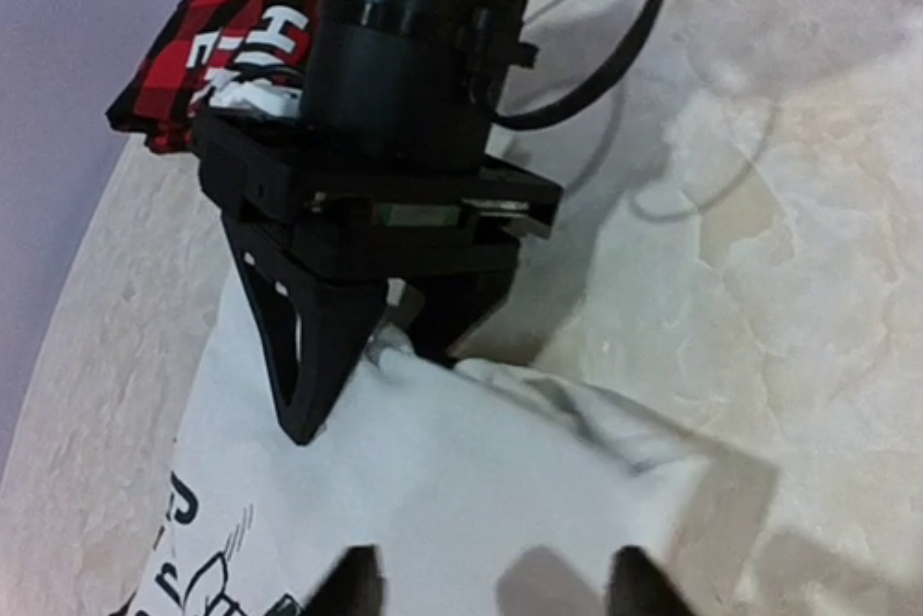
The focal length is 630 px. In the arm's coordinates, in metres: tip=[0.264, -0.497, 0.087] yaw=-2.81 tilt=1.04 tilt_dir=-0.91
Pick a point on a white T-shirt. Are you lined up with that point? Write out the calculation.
White T-shirt: pixel (441, 522)
Going straight down, the gripper lands at: (604, 578)
Offset right in the image: about -0.041 m
Offset up in the image: about 0.015 m
Image right, in the arm's axes = (cos(yaw), sin(yaw)) = (cos(-2.81), sin(-2.81)) = (-0.946, -0.326)
Image up, in the arm's axes = (-sin(yaw), cos(yaw)) = (0.326, -0.946)
Move = offset right * image right + offset up * image up = -0.041 * (-0.946, -0.326) + 0.015 * (0.326, -0.946) = (0.044, -0.001) m
Goal = tip + move = (0.264, -0.497) + (0.044, -0.001) = (0.308, -0.498) m
Distance to move = sqrt(0.044^2 + (-0.001)^2) = 0.044 m
Lined up (within 0.02 m)? 0.044 >= 0.02, so no
